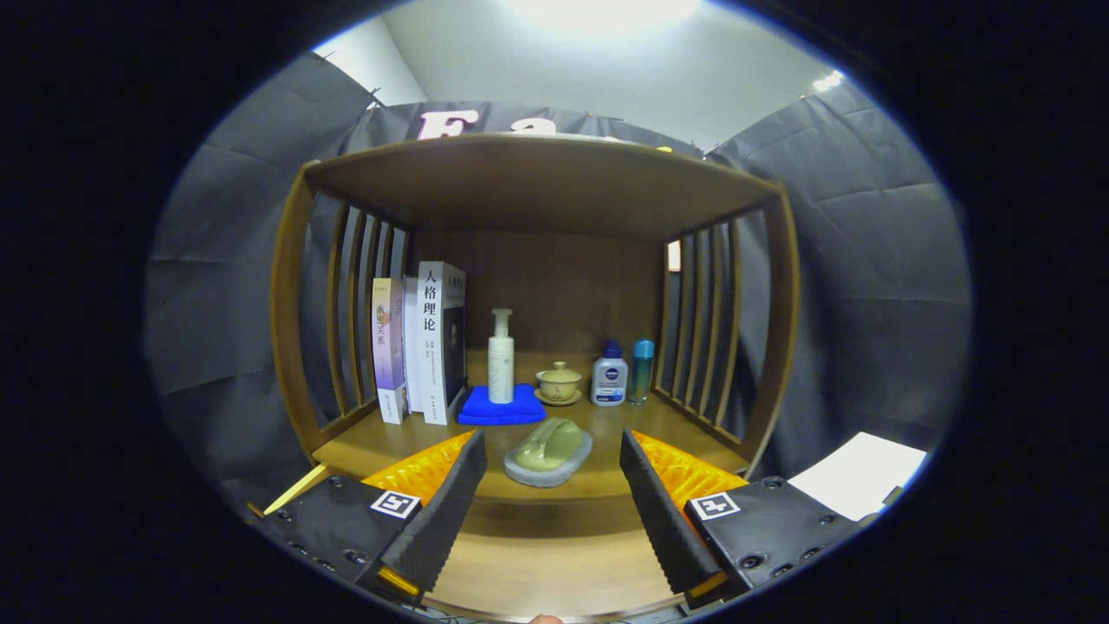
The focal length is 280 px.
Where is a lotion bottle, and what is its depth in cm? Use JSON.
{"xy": [609, 377], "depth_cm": 47.5}
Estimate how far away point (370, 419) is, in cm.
33.2
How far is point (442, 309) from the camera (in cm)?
36.5
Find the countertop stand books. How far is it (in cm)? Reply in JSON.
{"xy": [430, 346], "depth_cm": 35.6}
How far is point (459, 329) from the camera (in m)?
0.485
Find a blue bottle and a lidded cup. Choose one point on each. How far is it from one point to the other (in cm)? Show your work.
Blue bottle: pixel (642, 371), depth ≈ 48.4 cm
Lidded cup: pixel (559, 383), depth ≈ 46.2 cm
Offset across the image ≈ 14.8 cm
Depth offset = 48.4 − 46.2 = 2.2 cm
Distance = √(offset across the image² + depth offset²) = √(14.8² + 2.2²) = 15.0 cm
